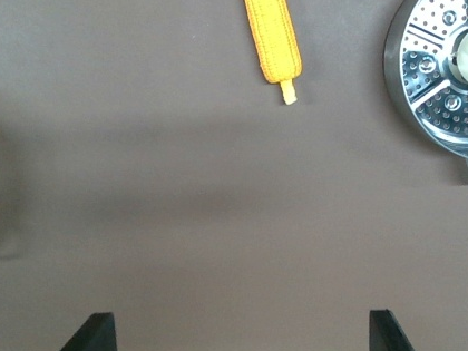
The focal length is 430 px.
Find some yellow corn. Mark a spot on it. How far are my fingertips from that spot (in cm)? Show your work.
Where the fingertips would meet: pixel (243, 318), depth ≈ 16.4 cm
Yellow corn: pixel (267, 13), depth ≈ 49.9 cm
Forward = object depth − fingertip depth = 49.9 − 16.4 = 33.5 cm
Right of the fingertips ≈ 0.6 cm
Down from the fingertips ≈ -23.0 cm
Straight-line distance = √(forward² + right² + down²) = √(33.5² + 0.6² + (-23.0)²) = 40.6 cm
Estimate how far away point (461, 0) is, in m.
0.529
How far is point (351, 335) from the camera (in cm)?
63.8
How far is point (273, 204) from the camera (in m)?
0.595
